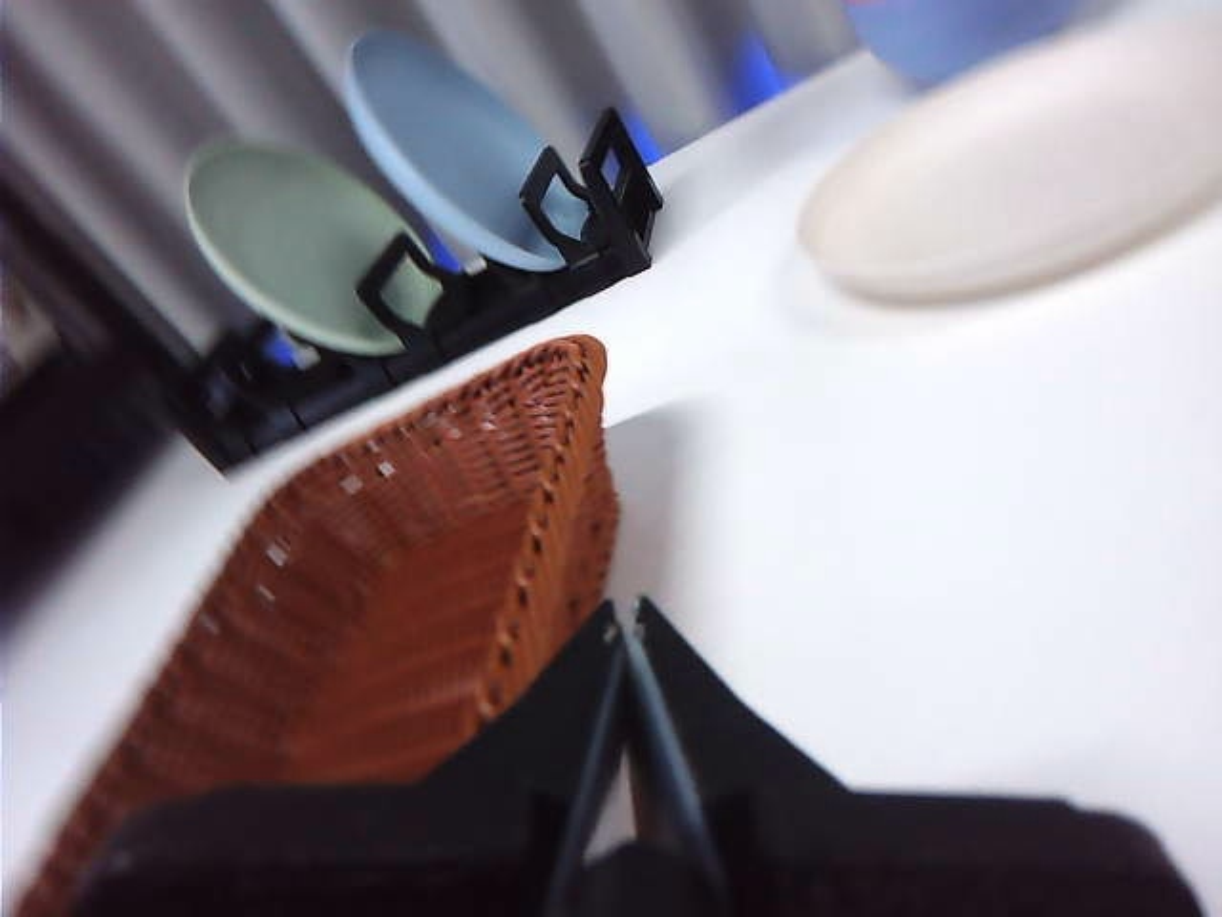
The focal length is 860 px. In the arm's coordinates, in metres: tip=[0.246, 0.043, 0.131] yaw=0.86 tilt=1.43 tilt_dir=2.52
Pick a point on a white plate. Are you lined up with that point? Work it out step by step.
White plate: at (1030, 163)
Where the gripper would land, going straight down: below the picture
Error right in the picture ≈ 0.163 m
Error up in the picture ≈ 0.318 m
Picture right, in the arm's axes = (cos(yaw), sin(yaw)) = (cos(0.86), sin(0.86)) = (0.652, 0.758)
Picture up, in the arm's axes = (-sin(yaw), cos(yaw)) = (-0.758, 0.652)
Move = error right × picture right + error up × picture up = 0.163 × (0.652, 0.758) + 0.318 × (-0.758, 0.652) = (-0.135, 0.331) m
Target = tip + move = (0.246, 0.043) + (-0.135, 0.331) = (0.111, 0.374) m
Length of the move = √((-0.135)² + 0.331²) = 0.357 m
Lined up (within 0.02 m)? 0.357 ≥ 0.02, so no
